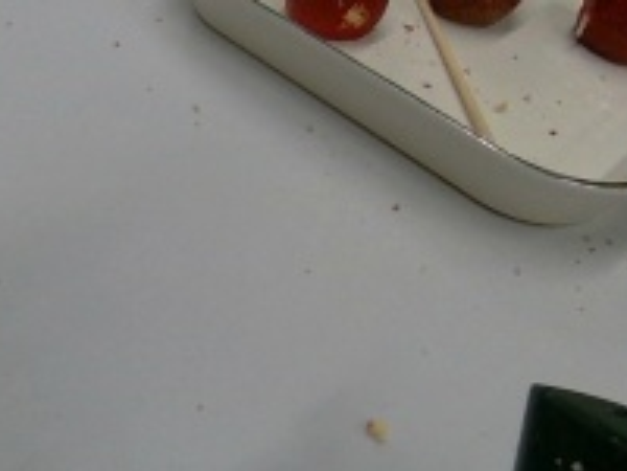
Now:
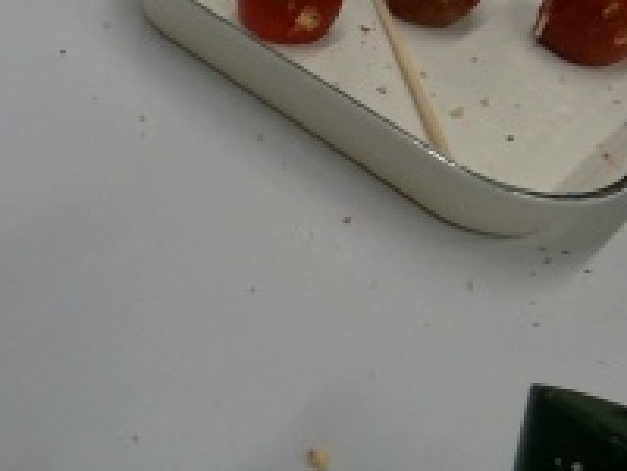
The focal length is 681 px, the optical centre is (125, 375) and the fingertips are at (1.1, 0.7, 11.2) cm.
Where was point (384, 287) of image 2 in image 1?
[433, 271]
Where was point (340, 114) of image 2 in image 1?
[387, 106]
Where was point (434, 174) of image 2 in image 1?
[481, 163]
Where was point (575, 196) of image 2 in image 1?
[620, 185]
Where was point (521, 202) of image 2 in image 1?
[568, 191]
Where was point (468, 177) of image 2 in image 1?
[516, 165]
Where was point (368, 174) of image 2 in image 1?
[414, 164]
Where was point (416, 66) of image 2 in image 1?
[459, 63]
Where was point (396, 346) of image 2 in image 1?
[445, 328]
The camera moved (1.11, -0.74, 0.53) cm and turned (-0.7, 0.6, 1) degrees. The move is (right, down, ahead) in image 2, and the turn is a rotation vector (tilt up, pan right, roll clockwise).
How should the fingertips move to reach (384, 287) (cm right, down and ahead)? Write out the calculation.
Match in image 1: (433, 271)
Lens distortion: small
Without the rotation = (433, 271) rotated by (0.7, -0.6, -1) degrees = (423, 258)
Parallax in x = 423 − 384 = 39 px
Pixels from centre = 423 − 125 = 298 px
Depth = (focal length × move right − pixels from centre × move ahead) / parallax = (681 × 1.11 − 298 × 0.53) / 39 = (755.91 − 157.94) / 39 = 597.97 / 39 = 15.3 cm
Right of the camera = (x − centre x) × depth / focal length = (384 − 125) × 15.3 / 681 = 5.8 cm
Down from the camera = (y − centre y) × depth / focal length = (287 − 375) × 15.3 / 681 = -2.0 cm
From the fingertips = (right, down, depth) − fingertips = (5.8, -2.0, 15.3) − (1.1, 0.7, 11.2) = (4.7, -2.7, 4.1) cm
Between the fingers? no
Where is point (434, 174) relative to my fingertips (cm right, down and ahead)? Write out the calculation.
Match in image 1: (481, 163)
Lens distortion: small
Without the rotation = (481, 163) rotated by (0.7, -0.6, -1) degrees = (470, 149)
Parallax in x = 470 − 434 = 36 px
Pixels from centre = 470 − 125 = 345 px
Depth = (focal length × move right − pixels from centre × move ahead) / parallax = (681 × 1.11 − 345 × 0.53) / 36 = (755.91 − 182.85) / 36 = 573.06 / 36 = 15.9 cm
Right of the camera = (x − centre x) × depth / focal length = (434 − 125) × 15.9 / 681 = 7.2 cm
Down from the camera = (y − centre y) × depth / focal length = (174 − 375) × 15.9 / 681 = -4.7 cm
From the fingertips = (right, down, depth) − fingertips = (7.2, -4.7, 15.9) − (1.1, 0.7, 11.2) = (6.1, -5.4, 4.7) cm
Between the fingers? no
